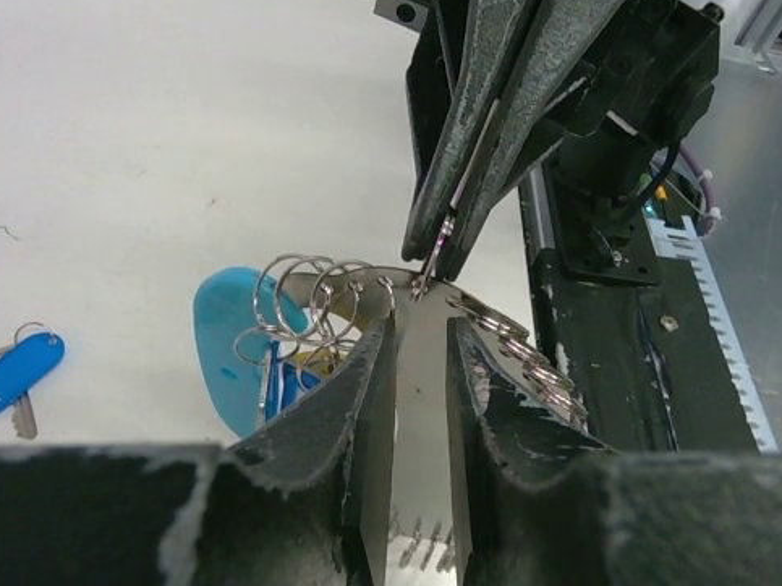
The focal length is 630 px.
Laterally, the blue-tagged key at 12,371 lies away from the gripper tips by 192 mm left.
Along the gripper's pointing direction, the blue-tagged key at 12,371 lies ahead of the fingertips by 63 mm.
